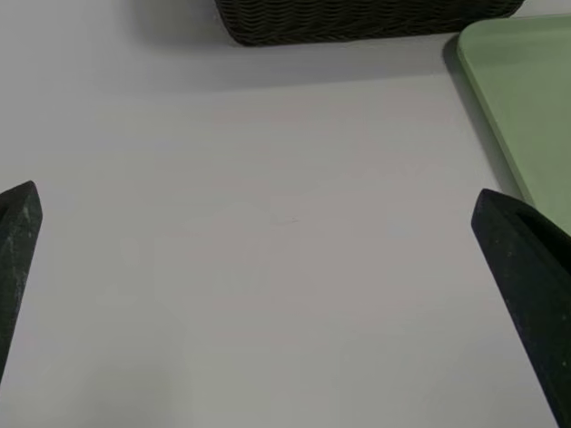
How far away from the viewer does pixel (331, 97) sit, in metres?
I'd say 0.446 m.
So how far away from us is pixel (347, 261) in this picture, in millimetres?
Approximately 360 mm.
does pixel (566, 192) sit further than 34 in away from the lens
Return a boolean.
False
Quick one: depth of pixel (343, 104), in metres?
That's 0.441 m.
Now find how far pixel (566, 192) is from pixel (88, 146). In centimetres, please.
Straight line: 32.0 cm.
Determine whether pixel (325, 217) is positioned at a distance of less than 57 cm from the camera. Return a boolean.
True
